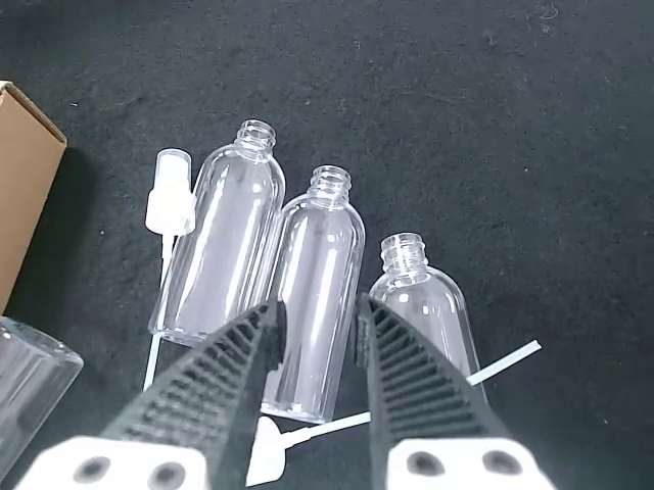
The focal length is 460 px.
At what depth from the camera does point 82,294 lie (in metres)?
0.226

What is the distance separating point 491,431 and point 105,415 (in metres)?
0.179

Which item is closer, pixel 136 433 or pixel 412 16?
pixel 136 433

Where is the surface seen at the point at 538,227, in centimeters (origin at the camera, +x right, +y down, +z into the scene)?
(10.1, -0.6, 21.5)

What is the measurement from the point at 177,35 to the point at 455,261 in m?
0.207

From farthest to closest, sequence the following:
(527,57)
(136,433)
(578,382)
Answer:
(527,57) → (578,382) → (136,433)

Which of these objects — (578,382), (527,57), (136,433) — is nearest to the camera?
(136,433)

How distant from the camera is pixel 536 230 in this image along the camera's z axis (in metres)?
0.215

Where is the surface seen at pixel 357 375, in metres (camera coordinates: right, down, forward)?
(0.016, 0.058, 0.201)

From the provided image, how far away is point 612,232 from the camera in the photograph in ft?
0.694

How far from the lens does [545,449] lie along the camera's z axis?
0.607 ft

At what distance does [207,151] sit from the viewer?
0.808 feet

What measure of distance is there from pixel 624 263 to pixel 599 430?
7.3cm

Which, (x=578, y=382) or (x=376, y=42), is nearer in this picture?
(x=578, y=382)

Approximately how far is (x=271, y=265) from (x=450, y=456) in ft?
0.431

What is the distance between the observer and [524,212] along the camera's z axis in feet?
0.715

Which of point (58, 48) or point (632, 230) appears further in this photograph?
point (58, 48)

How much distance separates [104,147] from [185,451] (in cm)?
21.7

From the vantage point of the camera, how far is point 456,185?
0.226 meters

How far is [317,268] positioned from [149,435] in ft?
0.356

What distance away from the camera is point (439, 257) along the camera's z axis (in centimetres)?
21.4

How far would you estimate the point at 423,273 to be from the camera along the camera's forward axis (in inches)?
7.16

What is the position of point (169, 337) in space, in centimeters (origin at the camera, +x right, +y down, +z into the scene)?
(-6.3, 4.1, 19.4)
